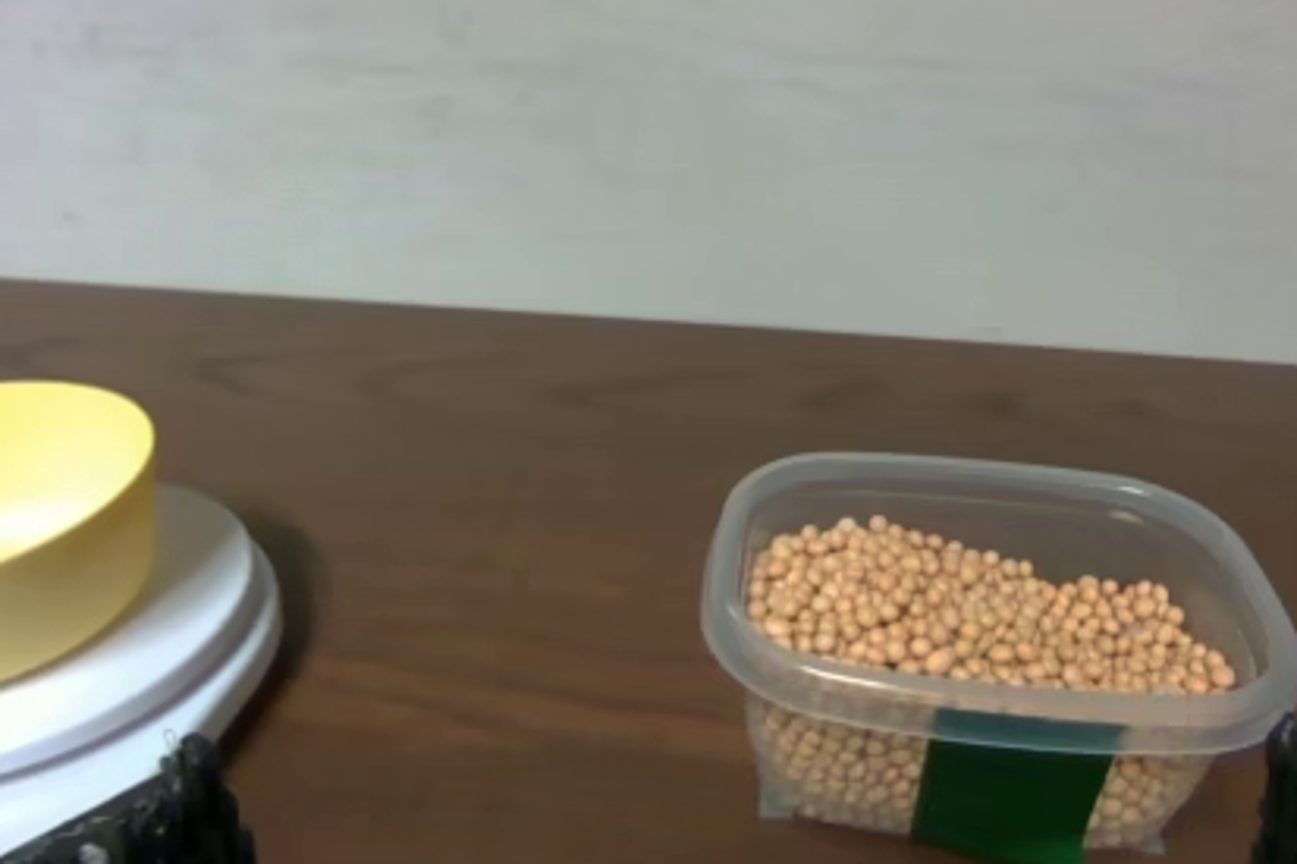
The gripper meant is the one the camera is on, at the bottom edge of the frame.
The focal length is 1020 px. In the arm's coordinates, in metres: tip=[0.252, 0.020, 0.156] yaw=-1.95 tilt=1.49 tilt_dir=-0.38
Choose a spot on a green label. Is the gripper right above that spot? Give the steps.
Green label: pixel (1015, 799)
Where the gripper would land: below the image
Error right in the image ≈ 0.077 m
Error up in the image ≈ 0.131 m
Image right, in the arm's axes = (cos(yaw), sin(yaw)) = (cos(-1.95), sin(-1.95)) = (-0.370, -0.929)
Image up, in the arm's axes = (-sin(yaw), cos(yaw)) = (0.929, -0.370)
Move = error right · image right + error up · image up = 0.077 · (-0.370, -0.929) + 0.131 · (0.929, -0.370) = (0.093, -0.120) m
New position = tip + move = (0.252, 0.020) + (0.093, -0.120) = (0.345, -0.100) m
Distance to move = √(0.093² + (-0.120)²) = 0.152 m
Lined up (within 0.02 m)? 0.152 ≥ 0.02, so no
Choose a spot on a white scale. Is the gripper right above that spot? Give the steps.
White scale: pixel (36, 721)
Where the gripper would land: below the image
Error right in the image ≈ -0.188 m
Error up in the image ≈ 0.142 m
Image right, in the arm's axes = (cos(yaw), sin(yaw)) = (cos(-1.95), sin(-1.95)) = (-0.370, -0.929)
Image up, in the arm's axes = (-sin(yaw), cos(yaw)) = (0.929, -0.370)
Move = error right · image right + error up · image up = -0.188 · (-0.370, -0.929) + 0.142 · (0.929, -0.370) = (0.201, 0.122) m
New position = tip + move = (0.252, 0.020) + (0.201, 0.122) = (0.453, 0.142) m
Distance to move = √(0.201² + 0.122²) = 0.235 m
Lined up (within 0.02 m)? 0.235 ≥ 0.02, so no
